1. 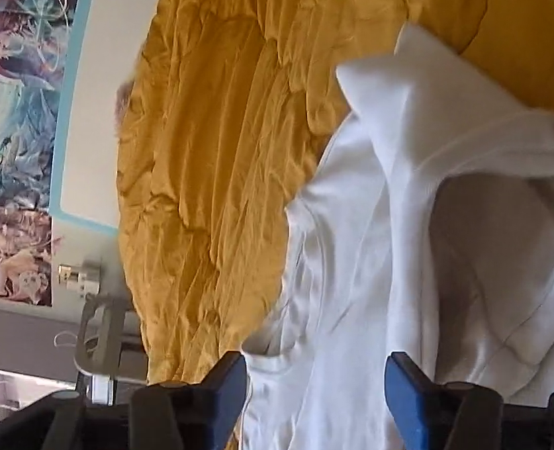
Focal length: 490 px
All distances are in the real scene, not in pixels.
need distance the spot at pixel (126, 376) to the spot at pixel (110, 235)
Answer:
~0.5 m
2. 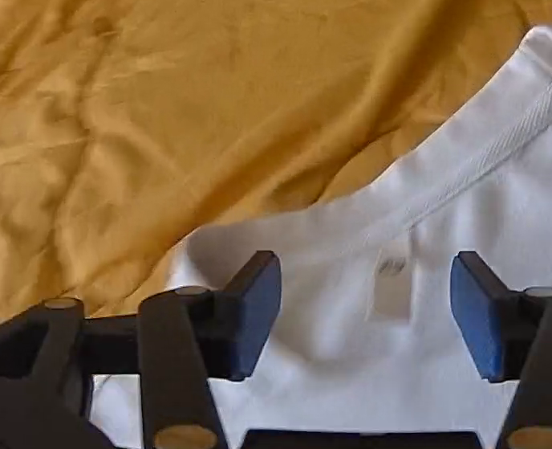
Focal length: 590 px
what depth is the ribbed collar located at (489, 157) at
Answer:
Roughly 0.2 m from the viewpoint.
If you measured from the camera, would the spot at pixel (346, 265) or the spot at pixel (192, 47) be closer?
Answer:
The spot at pixel (346, 265).
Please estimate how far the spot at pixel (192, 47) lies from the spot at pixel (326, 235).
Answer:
The distance is about 0.2 m.
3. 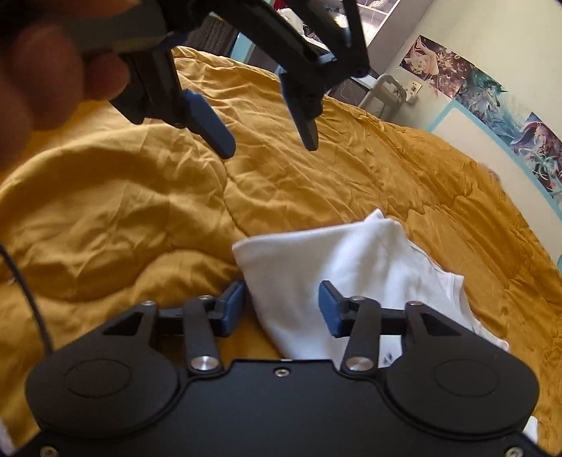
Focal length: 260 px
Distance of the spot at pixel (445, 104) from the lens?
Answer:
The spot at pixel (445, 104) sits about 1.1 m away.
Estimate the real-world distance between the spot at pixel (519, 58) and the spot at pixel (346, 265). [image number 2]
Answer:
Straight line: 0.1 m.
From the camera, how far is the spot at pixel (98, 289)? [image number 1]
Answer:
1.5 m or so.
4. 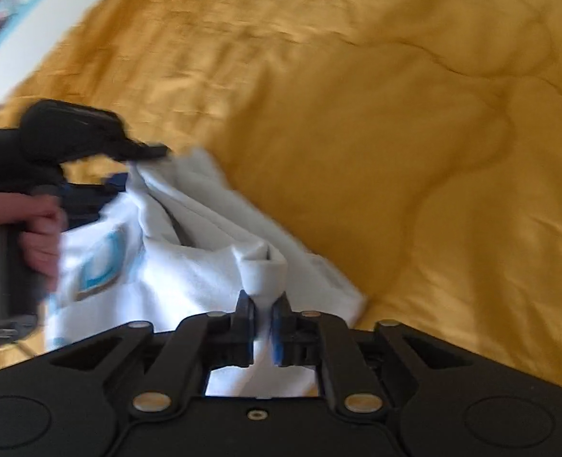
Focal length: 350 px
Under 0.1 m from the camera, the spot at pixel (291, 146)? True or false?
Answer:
False
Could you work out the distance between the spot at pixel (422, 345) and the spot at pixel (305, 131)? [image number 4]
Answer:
approx 0.2 m
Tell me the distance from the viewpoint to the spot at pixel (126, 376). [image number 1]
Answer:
Around 1.2 m.
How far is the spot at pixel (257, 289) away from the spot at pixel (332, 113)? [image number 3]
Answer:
~0.5 m
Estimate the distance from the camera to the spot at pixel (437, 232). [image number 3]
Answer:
That's 0.5 m.
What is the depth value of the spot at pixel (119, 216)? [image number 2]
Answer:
Approximately 0.3 m.
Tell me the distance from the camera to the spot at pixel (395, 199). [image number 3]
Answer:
Around 0.4 m.
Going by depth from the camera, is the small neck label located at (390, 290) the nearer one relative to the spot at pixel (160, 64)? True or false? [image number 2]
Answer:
True
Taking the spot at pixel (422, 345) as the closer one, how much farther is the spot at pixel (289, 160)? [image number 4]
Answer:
By about 0.2 m.
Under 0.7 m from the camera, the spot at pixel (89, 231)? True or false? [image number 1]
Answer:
False
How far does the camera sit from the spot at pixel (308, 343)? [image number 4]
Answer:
0.1 m.
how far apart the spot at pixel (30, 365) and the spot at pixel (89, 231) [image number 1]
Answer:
Best guess: 0.5 m.
